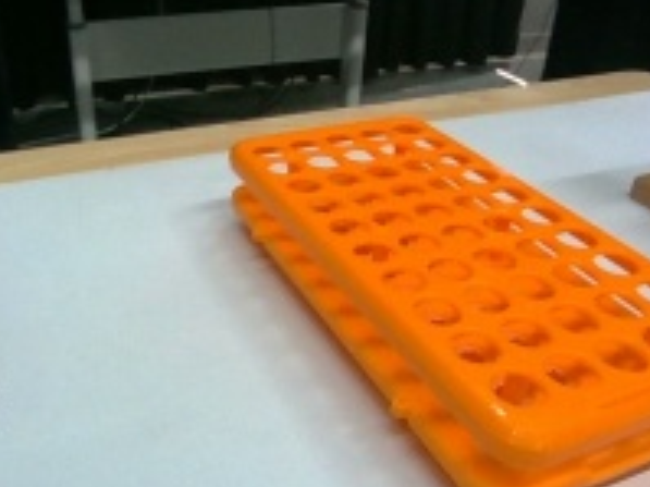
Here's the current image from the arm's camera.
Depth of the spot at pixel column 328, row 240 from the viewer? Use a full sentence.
From where the picture was taken, the spot at pixel column 328, row 240 is about 309 millimetres away.
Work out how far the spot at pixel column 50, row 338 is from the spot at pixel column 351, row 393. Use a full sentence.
Going straight from the spot at pixel column 50, row 338 to the spot at pixel column 351, row 393 covers 137 millimetres.
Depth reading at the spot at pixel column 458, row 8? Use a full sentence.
From the viewpoint of this photo, the spot at pixel column 458, row 8 is 2631 millimetres away.
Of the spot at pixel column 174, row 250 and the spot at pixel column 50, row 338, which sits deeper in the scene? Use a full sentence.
In this photo, of the spot at pixel column 174, row 250 and the spot at pixel column 50, row 338, the more distant one is the spot at pixel column 174, row 250.
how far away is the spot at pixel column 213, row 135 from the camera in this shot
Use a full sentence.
The spot at pixel column 213, row 135 sits 572 millimetres from the camera.
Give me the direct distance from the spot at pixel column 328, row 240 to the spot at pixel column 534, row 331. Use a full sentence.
As the crow flies, the spot at pixel column 328, row 240 to the spot at pixel column 534, row 331 is 92 millimetres.
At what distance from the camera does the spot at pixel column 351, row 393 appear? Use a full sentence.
The spot at pixel column 351, row 393 has a depth from the camera of 300 millimetres.
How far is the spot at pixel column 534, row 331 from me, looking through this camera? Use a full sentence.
The camera is separated from the spot at pixel column 534, row 331 by 270 millimetres.
